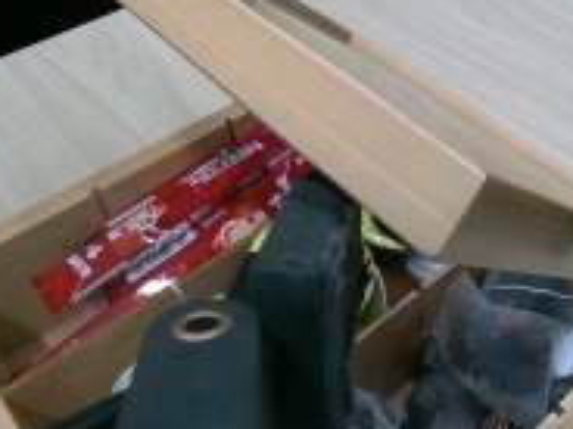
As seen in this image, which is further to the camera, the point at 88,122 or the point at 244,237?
the point at 88,122

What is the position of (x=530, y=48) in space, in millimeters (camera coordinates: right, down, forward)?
(182, -125, 477)

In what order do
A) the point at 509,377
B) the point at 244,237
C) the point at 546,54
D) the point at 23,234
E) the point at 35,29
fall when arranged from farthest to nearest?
the point at 35,29, the point at 546,54, the point at 23,234, the point at 244,237, the point at 509,377

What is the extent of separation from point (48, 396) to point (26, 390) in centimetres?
1.1

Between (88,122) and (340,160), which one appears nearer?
(340,160)

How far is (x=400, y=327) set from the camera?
0.269 meters

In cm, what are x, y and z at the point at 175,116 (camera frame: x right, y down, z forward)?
(-7.1, -6.6, 47.1)

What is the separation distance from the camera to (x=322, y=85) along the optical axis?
8.8 centimetres

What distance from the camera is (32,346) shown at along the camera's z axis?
13.85 inches

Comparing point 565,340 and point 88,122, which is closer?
point 565,340

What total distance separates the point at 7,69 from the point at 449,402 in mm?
410

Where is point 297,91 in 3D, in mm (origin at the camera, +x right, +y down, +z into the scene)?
(2, -16, 90)

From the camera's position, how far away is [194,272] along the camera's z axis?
0.287 meters

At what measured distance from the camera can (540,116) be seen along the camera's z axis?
1.402 feet

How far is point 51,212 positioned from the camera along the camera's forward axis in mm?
319

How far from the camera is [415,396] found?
0.904 feet

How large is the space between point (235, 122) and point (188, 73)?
0.170m

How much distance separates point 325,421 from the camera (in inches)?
3.03

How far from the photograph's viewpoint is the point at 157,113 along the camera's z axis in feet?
1.558

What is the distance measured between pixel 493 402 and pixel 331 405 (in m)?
0.184

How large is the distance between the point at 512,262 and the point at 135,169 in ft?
0.852

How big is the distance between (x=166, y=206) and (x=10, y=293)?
0.269ft

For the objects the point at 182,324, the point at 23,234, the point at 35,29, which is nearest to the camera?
the point at 182,324
